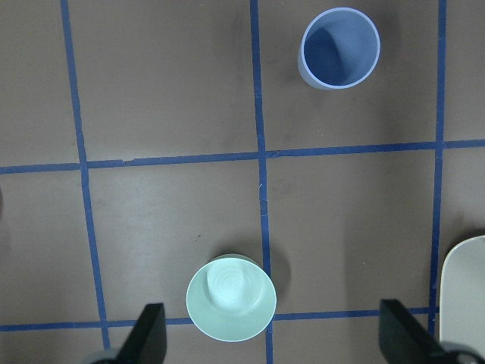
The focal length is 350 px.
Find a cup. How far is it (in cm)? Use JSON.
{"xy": [231, 293], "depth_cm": 50.8}
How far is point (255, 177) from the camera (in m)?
0.481
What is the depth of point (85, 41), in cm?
45.4
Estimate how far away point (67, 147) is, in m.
0.481
